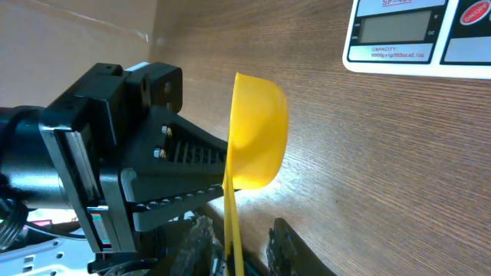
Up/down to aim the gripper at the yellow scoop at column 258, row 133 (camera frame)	up
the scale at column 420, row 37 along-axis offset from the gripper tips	124 millimetres
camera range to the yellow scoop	122 millimetres
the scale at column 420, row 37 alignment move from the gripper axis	right 129 millimetres and up 63 millimetres
